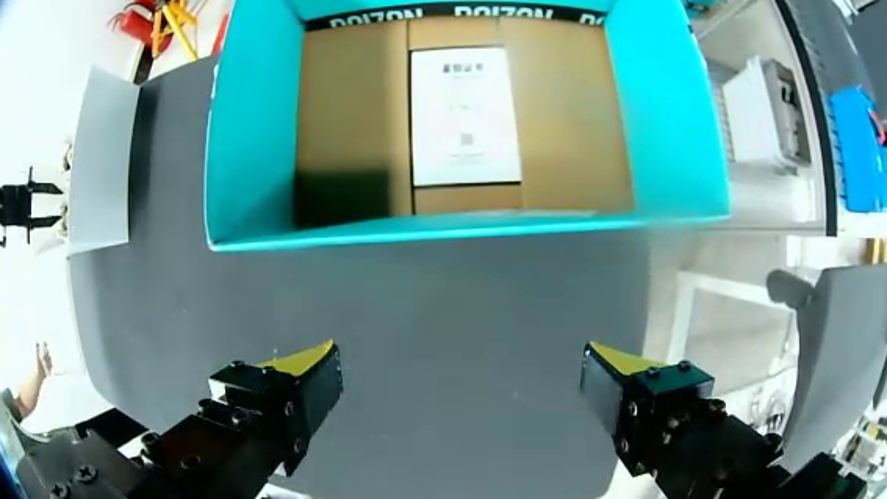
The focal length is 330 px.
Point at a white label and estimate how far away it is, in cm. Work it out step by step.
Position in the image: (463, 121)
Edge pixels: (411, 118), (515, 114)
Apparent size = √((515 - 411)² + (118 - 114)²) = 104 px
Physical size ≈ 11.4 cm
Distance = focal length · physical size / apparent size = 330 · 11.4 / 104 = 36.2 cm
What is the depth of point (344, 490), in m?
0.352
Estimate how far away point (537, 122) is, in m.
0.346
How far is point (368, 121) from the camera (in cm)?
34.3
